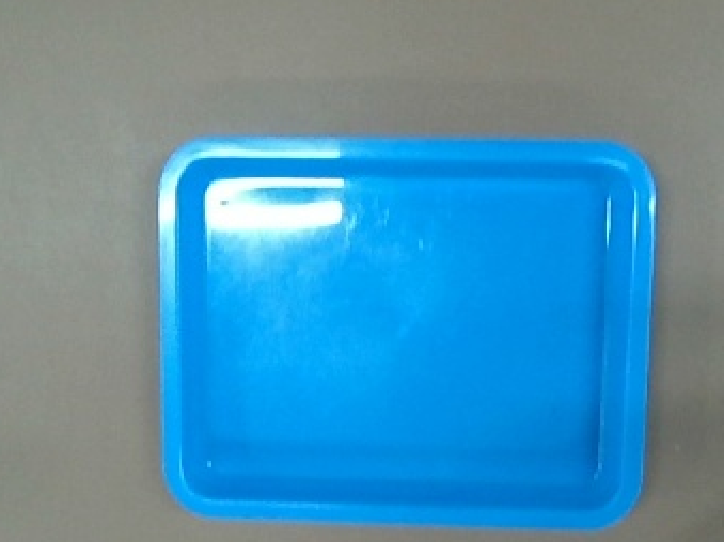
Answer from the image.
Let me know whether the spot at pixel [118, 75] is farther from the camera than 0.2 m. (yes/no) Yes
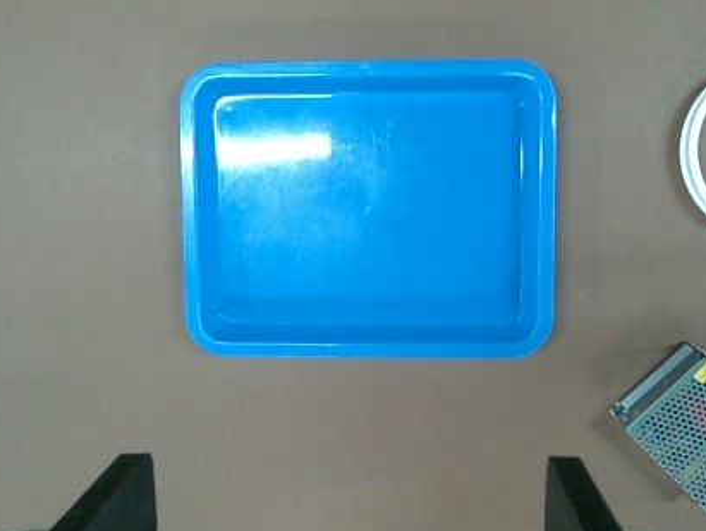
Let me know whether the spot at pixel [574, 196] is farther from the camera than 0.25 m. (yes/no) Yes
